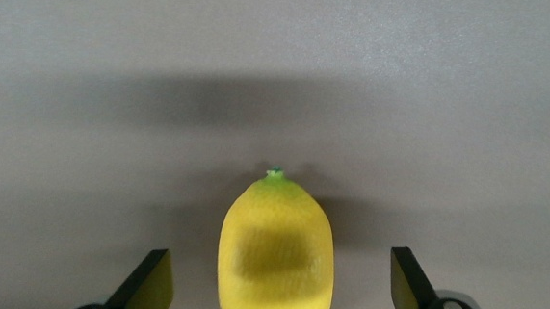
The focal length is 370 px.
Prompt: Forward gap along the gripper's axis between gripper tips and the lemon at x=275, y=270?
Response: Approximately 8 mm

